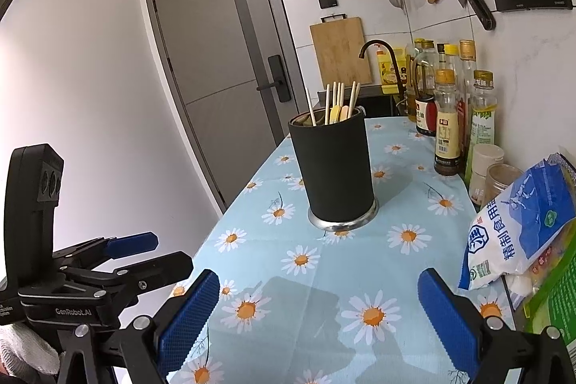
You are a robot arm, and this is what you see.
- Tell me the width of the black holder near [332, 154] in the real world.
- 10.0 cm
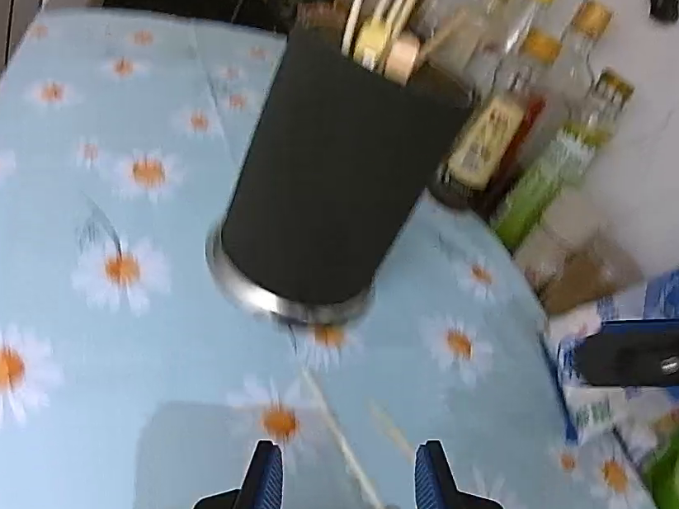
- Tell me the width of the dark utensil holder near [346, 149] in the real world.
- 9.7 cm
